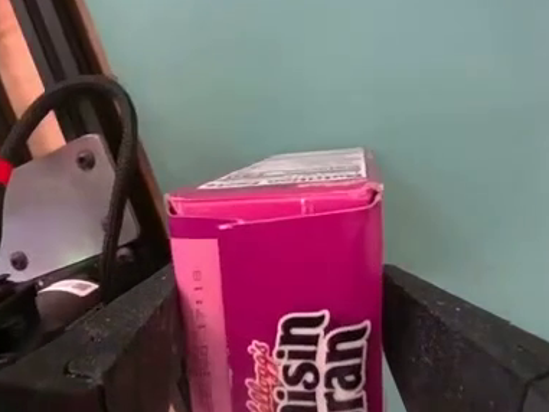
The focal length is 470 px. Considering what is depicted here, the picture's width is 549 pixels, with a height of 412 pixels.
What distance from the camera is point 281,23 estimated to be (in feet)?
0.631

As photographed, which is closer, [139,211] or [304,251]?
[304,251]

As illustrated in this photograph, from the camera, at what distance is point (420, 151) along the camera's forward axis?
193mm

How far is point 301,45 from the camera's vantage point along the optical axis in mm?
193

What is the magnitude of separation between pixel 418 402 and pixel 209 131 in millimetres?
146

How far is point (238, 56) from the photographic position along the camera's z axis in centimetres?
19.7

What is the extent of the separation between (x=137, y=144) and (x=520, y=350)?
0.501 ft

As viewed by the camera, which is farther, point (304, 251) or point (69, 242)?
point (69, 242)

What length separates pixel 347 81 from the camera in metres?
0.193

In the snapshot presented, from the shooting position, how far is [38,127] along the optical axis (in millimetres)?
198

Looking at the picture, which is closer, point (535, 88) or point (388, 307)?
point (388, 307)

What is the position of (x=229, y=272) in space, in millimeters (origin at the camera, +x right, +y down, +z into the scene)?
(-8, 12, 83)

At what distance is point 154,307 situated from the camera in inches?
3.17

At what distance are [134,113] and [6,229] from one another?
0.079m

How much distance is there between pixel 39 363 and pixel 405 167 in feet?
0.537

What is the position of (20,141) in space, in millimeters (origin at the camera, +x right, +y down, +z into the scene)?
(-105, -27, 185)

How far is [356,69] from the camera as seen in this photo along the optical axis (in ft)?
0.628

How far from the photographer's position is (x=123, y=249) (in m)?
0.194

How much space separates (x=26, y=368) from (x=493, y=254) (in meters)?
0.183

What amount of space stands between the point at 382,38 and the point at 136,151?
0.108m

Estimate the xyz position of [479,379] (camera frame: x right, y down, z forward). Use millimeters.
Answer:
(30, 25, 70)
